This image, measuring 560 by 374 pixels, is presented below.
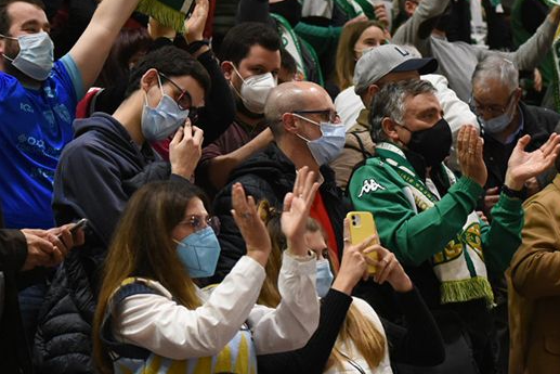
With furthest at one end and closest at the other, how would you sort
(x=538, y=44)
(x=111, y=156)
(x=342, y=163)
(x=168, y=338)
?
(x=538, y=44) → (x=342, y=163) → (x=111, y=156) → (x=168, y=338)

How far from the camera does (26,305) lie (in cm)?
543

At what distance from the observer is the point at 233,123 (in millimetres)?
6551

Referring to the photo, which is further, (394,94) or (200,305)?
(394,94)

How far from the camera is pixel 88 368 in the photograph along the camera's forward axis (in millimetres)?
5059

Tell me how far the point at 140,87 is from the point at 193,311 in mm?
1417

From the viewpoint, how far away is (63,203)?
5.29 m

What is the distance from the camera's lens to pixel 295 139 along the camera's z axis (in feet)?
18.8

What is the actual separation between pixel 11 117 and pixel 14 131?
0.15 feet

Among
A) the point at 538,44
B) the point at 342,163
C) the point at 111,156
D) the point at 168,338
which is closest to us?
the point at 168,338

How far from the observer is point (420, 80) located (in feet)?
20.0

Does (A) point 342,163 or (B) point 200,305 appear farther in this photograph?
(A) point 342,163

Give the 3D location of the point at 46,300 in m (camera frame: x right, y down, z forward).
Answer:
(-0.68, 0.33, 5.21)

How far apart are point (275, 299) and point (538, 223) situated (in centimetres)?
133

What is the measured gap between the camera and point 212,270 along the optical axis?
15.9 ft

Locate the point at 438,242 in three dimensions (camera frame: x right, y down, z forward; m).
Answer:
(0.50, 0.17, 5.54)

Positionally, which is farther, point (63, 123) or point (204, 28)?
point (204, 28)

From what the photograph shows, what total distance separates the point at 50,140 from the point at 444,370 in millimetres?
1465

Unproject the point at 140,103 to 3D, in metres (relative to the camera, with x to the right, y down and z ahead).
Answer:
(-0.44, -0.27, 5.66)

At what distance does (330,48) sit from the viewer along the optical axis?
8390mm

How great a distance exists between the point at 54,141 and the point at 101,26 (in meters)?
0.62

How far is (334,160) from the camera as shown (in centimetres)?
631

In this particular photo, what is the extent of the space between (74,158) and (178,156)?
0.34 metres
